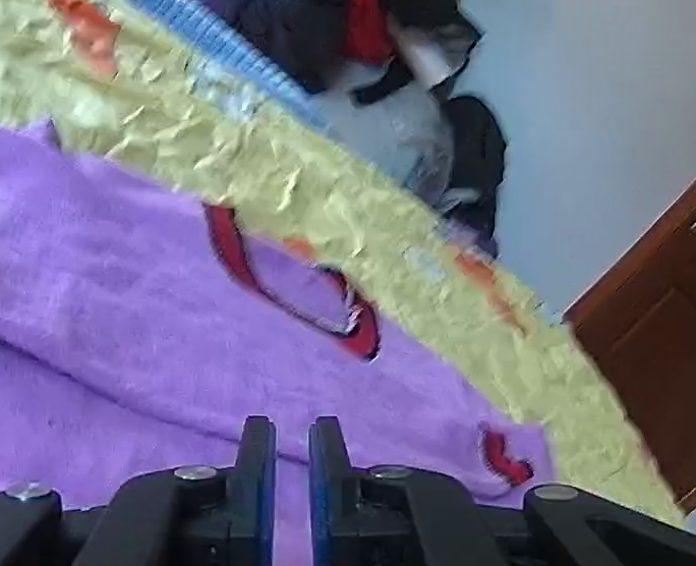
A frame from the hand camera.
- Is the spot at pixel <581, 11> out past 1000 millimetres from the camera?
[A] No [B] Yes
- B
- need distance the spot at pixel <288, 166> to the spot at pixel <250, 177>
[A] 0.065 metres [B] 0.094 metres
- B
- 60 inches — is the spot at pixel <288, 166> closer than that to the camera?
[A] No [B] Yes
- B
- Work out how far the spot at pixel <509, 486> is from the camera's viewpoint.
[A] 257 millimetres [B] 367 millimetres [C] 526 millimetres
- C
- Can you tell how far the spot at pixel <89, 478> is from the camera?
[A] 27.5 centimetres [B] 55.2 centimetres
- A
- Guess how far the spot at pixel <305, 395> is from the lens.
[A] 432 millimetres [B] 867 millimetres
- A
